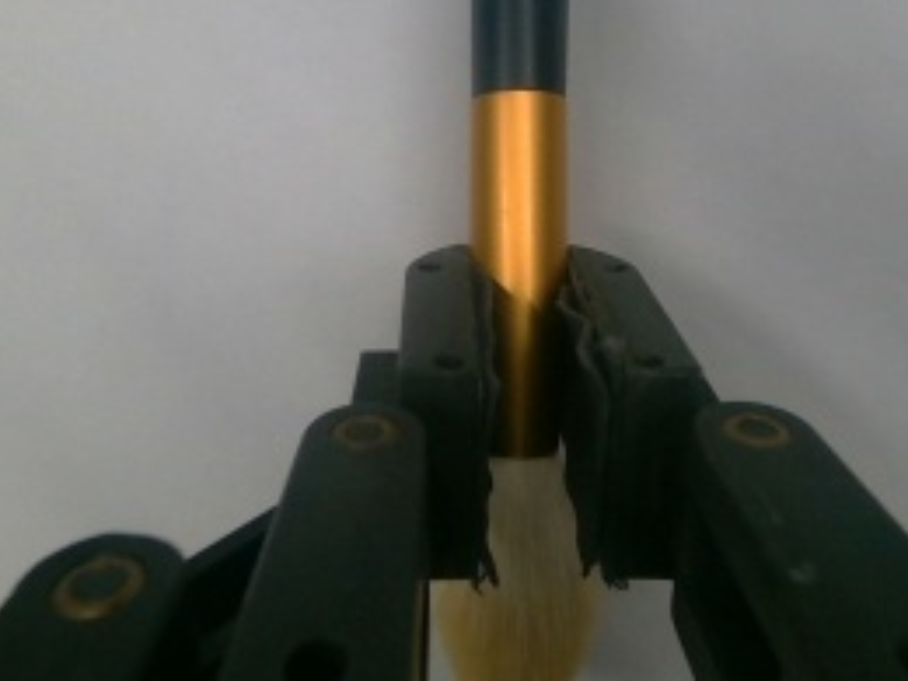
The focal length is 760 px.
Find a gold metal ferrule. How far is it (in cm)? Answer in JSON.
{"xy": [518, 165], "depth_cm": 8.8}
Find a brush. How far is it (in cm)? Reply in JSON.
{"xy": [518, 619], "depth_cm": 8.5}
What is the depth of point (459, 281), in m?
0.088
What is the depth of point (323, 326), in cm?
12.5
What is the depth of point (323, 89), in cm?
12.5
